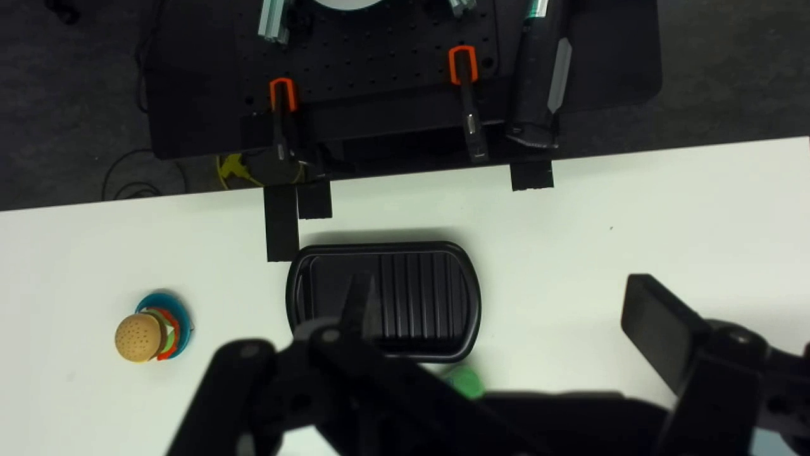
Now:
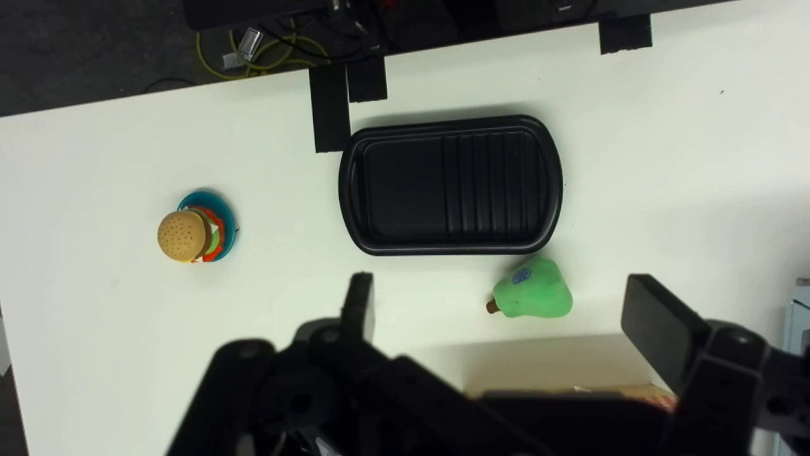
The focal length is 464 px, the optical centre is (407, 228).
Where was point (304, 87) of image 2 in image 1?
[259, 202]
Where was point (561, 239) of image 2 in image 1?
[482, 349]
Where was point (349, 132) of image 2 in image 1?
[298, 246]
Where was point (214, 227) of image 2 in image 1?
[169, 328]
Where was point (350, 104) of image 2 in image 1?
[300, 220]
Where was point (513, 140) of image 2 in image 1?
[439, 261]
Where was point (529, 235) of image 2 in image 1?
[454, 345]
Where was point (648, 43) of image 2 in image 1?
[550, 184]
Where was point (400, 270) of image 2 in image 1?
hidden
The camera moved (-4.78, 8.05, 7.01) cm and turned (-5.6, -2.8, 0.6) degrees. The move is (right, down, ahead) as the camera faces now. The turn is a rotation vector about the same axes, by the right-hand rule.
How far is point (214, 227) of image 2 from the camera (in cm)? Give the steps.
Match in image 1: (169, 328)
Lens distortion: small
With the camera's turn undone = (169, 328) rotated by (5.6, 2.8, -0.6) degrees = (201, 282)
Disparity in y = 282 - 227 = 55 px
Pixels from centre = 282 - 228 = 54 px
Depth = (focal length * move down - pixels from centre * move ahead) / disparity = (464 * 8.05 - 54 * 7.01) / 55 = (3735.2 - 378.54) / 55 = 3356.66 / 55 = 61.0 cm
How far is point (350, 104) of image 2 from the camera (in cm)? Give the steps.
Match in image 1: (300, 220)
Lens distortion: small
With the camera's turn undone = (300, 220) rotated by (5.6, 2.8, -0.6) degrees = (323, 176)
Disparity in y = 176 - 104 = 72 px
Pixels from centre = 176 - 228 = -52 px
Depth = (focal length * move down - pixels from centre * move ahead) / disparity = (464 * 8.05 - (-52) * 7.01) / 72 = (3735.2 - (-364.52)) / 72 = 4099.72 / 72 = 56.9 cm
